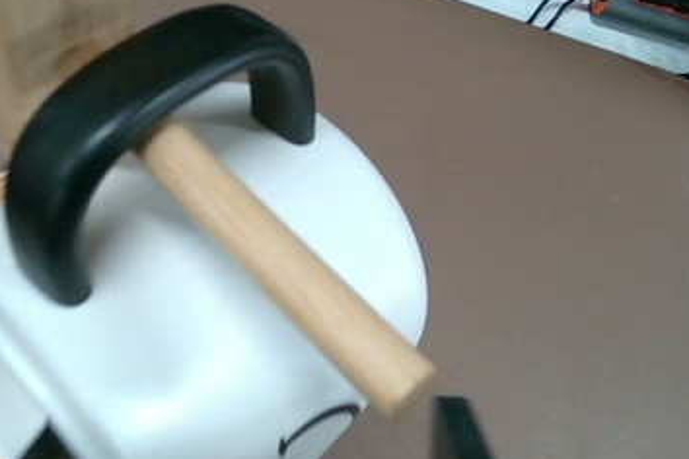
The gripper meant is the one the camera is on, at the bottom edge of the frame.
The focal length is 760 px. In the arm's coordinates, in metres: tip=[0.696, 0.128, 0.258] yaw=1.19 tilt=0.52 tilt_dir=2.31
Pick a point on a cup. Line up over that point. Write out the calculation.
Cup: pixel (180, 388)
Going straight down, the gripper lands at: (266, 452)
Error right in the image ≈ -0.022 m
Error up in the image ≈ 0.011 m
Image right, in the arm's axes = (cos(yaw), sin(yaw)) = (cos(1.19), sin(1.19)) = (0.372, 0.928)
Image up, in the arm's axes = (-sin(yaw), cos(yaw)) = (-0.928, 0.372)
Move = error right × image right + error up × image up = -0.022 × (0.372, 0.928) + 0.011 × (-0.928, 0.372) = (-0.018, -0.016) m
Target = tip + move = (0.696, 0.128) + (-0.018, -0.016) = (0.678, 0.112) m
Distance to move = √((-0.018)² + (-0.016)²) = 0.024 m
Lined up before moving (within 0.02 m)? 0.024 ≥ 0.02, so no
